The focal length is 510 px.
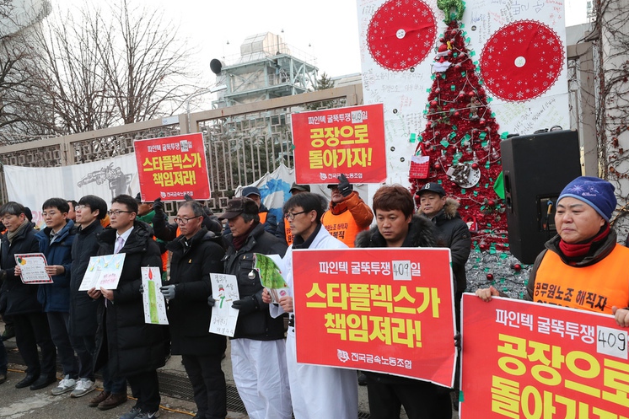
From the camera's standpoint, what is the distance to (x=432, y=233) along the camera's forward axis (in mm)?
3115

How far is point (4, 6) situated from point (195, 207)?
13025 mm

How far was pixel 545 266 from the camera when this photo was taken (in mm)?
2523

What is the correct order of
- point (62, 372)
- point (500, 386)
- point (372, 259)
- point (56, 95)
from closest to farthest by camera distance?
point (500, 386)
point (372, 259)
point (62, 372)
point (56, 95)

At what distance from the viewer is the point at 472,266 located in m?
5.98

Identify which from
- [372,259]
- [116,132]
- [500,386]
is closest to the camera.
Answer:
[500,386]

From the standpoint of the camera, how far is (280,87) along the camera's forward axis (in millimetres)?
35504

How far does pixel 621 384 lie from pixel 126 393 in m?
4.73

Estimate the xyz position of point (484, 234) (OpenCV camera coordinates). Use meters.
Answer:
(2.01, 0.30, 5.93)

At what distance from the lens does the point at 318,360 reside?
333 centimetres

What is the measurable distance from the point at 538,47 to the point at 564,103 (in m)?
0.68

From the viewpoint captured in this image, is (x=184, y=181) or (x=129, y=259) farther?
(x=184, y=181)

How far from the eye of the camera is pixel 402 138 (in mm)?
6421

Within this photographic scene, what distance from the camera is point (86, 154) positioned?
9501 mm

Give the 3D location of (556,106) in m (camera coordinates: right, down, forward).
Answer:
(2.67, -1.14, 5.57)

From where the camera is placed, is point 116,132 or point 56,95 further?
point 56,95

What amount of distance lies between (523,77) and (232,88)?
34.6m

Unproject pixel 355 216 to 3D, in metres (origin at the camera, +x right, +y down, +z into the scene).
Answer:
(0.43, 0.07, 5.24)

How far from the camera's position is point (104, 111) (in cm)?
1374

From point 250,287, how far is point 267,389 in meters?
0.82

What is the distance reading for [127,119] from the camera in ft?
44.9

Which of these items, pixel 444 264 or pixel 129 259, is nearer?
pixel 444 264

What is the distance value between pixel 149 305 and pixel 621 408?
357cm
